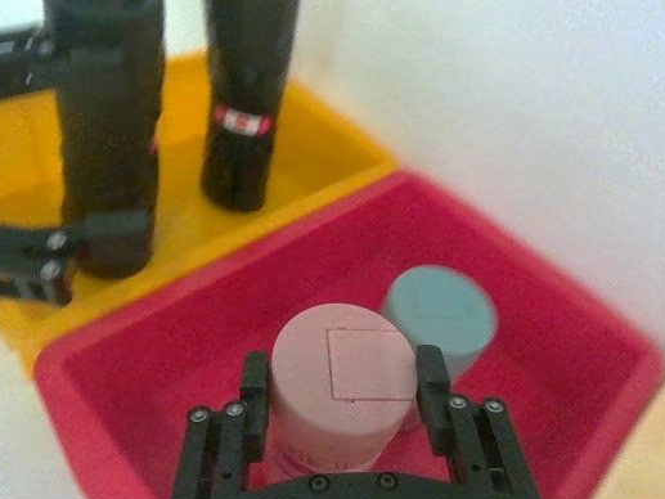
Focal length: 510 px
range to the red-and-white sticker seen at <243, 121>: 0.302 m
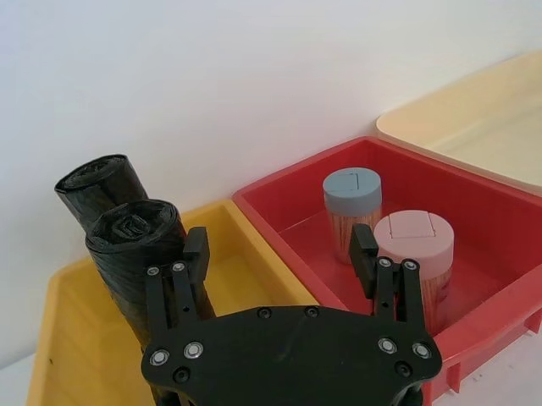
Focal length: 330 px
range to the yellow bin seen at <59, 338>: 0.249 m
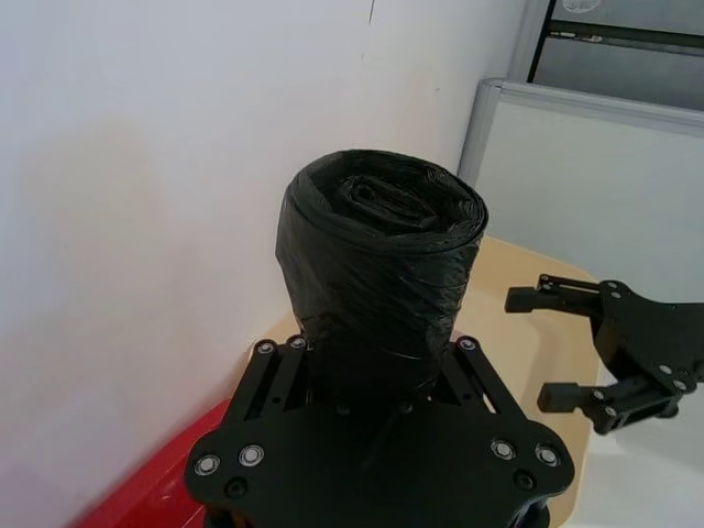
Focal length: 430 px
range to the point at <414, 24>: 0.428 m
